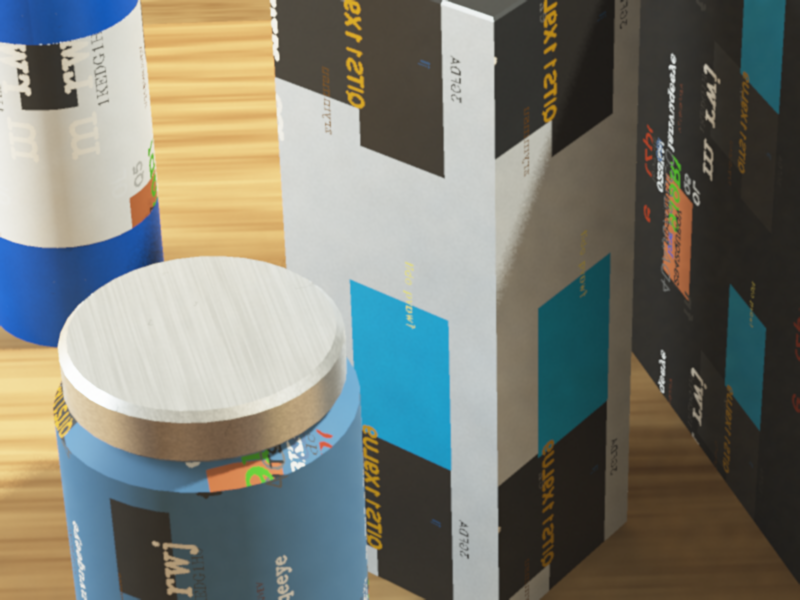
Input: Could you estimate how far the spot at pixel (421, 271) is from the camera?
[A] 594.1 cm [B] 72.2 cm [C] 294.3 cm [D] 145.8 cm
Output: B
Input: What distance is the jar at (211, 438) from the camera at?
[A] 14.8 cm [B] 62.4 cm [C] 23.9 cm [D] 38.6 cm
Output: B
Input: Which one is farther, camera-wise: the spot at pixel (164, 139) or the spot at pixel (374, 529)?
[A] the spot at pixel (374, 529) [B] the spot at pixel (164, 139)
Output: B
